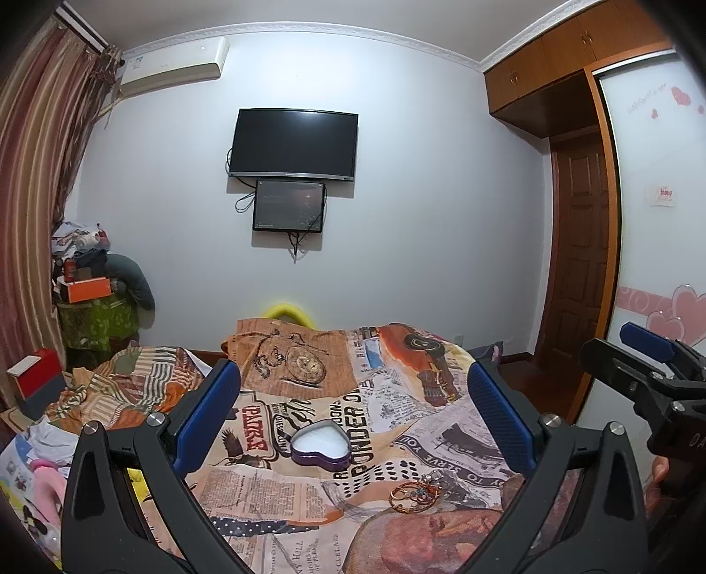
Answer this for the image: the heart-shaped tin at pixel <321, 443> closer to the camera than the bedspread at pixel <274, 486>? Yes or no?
No
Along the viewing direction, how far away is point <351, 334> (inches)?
41.9
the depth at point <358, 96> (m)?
1.461
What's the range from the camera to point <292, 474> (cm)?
33.7
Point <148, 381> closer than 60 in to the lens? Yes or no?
Yes
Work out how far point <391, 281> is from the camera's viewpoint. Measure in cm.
170.3
